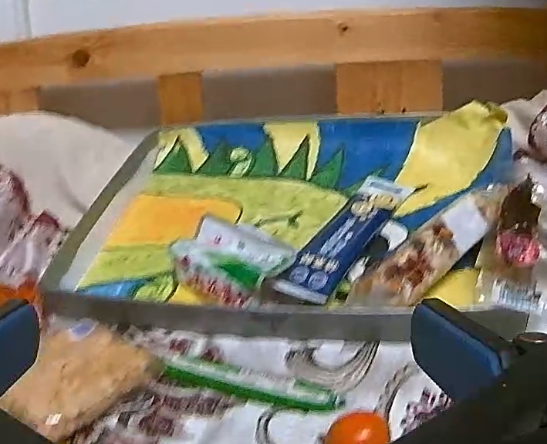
From the camera, how far is the orange ball located at (356,435)?
Options: 91.4 centimetres | 27.1 centimetres | 49.7 centimetres
27.1 centimetres
Need depth of the brown pack located at (431,250) from the camera.
Options: 37.0 centimetres | 71.2 centimetres
37.0 centimetres
Compute the norm of the vector from the orange ball located at (356,435) to the brown pack located at (431,250).
Options: 14.6 centimetres | 7.6 centimetres | 28.1 centimetres | 3.9 centimetres
14.6 centimetres
Based on this photo, what's the distance between the spot at pixel (302,302) and the spot at pixel (295,117)?
Options: 15.8 centimetres | 25.2 centimetres | 40.1 centimetres | 9.9 centimetres
25.2 centimetres
Please determine how far apart the spot at pixel (242,233) and the spot at pixel (525,194) are.
Options: 41.0 centimetres | 20.8 centimetres | 159.9 centimetres | 81.0 centimetres
20.8 centimetres
